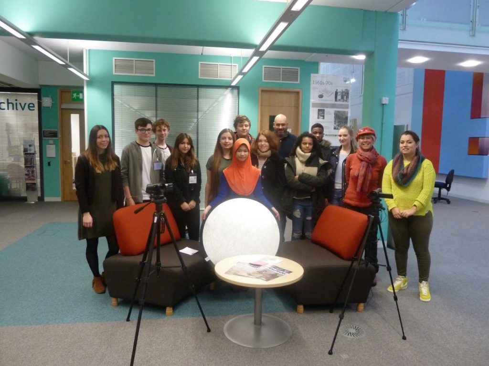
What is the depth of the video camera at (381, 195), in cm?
248.8
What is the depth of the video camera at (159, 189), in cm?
229.3
